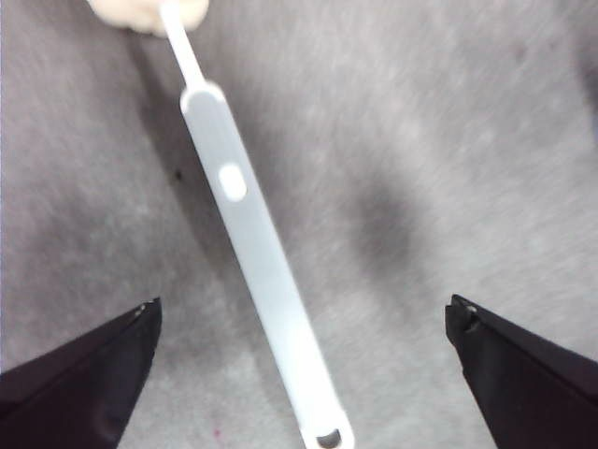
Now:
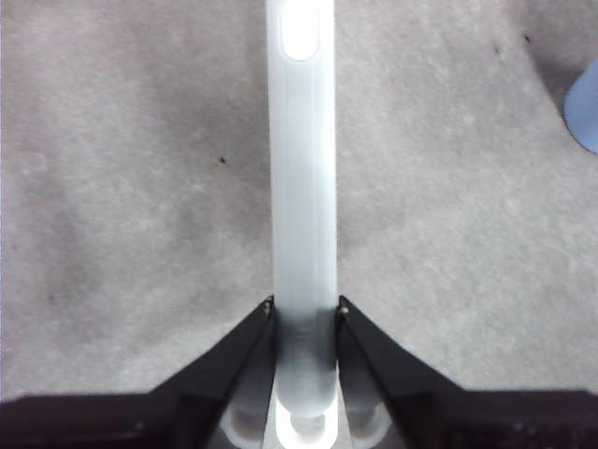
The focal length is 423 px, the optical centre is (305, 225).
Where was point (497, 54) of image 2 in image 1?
[520, 60]
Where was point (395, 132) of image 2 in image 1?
[398, 149]
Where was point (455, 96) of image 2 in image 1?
[471, 108]
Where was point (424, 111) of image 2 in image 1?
[434, 125]
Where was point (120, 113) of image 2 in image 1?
[44, 111]
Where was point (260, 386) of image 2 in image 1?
on the gripper
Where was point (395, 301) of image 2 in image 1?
[394, 364]
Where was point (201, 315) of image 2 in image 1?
hidden
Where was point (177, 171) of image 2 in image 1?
[118, 189]
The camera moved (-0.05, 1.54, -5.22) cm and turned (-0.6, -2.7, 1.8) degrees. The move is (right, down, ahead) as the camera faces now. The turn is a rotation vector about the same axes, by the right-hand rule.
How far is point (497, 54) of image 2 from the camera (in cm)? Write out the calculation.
Same point in image 1: (520, 60)
Lens distortion: small
With the camera's turn undone = (520, 60) rotated by (0.6, 2.7, -1.8) degrees = (541, 43)
Parallax in x = 541 - 497 = 44 px
Pixels from centre = 541 - 305 = 236 px
Depth = (focal length × move right - pixels from centre × move ahead) / parallax = (423 × (-0.05) - 236 × (-5.22)) / 44 = (-21.15 - (-1231.92)) / 44 = 1210.77 / 44 = 27.5 cm
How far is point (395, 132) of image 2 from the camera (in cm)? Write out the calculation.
Same point in image 1: (398, 149)
Lens distortion: small
With the camera's turn undone = (398, 149) rotated by (0.6, 2.7, -1.8) degrees = (417, 140)
Parallax in x = 417 - 395 = 22 px
Pixels from centre = 417 - 305 = 112 px
Depth = (focal length × move right - pixels from centre × move ahead) / parallax = (423 × (-0.05) - 112 × (-5.22)) / 22 = (-21.15 - (-584.64)) / 22 = 563.49 / 22 = 25.6 cm
